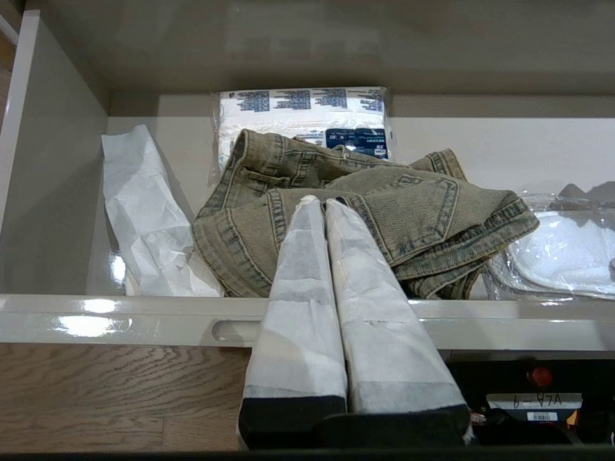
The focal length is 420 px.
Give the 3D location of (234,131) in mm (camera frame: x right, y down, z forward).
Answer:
(-80, -109, 458)

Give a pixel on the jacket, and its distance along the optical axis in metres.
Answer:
(386, 205), 0.327 metres

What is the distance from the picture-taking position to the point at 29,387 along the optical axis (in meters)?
0.777

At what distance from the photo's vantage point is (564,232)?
0.487 m

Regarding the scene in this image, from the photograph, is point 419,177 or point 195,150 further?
point 195,150

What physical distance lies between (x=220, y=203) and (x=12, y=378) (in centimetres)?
66.3

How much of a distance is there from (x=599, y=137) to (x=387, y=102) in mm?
262

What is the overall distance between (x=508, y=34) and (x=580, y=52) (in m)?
0.093

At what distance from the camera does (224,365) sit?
2.649ft

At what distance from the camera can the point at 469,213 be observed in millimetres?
313

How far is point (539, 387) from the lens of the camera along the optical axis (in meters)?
0.590

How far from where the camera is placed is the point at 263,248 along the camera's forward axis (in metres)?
0.346

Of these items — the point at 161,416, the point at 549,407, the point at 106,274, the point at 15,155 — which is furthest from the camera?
the point at 161,416

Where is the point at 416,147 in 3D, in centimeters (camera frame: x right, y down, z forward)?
(12.9, -9.9, 50.6)

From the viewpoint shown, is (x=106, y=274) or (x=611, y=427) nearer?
(x=106, y=274)

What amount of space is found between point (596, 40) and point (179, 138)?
45.0 cm

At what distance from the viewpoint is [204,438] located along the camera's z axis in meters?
0.770

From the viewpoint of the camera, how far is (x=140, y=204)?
0.427 m
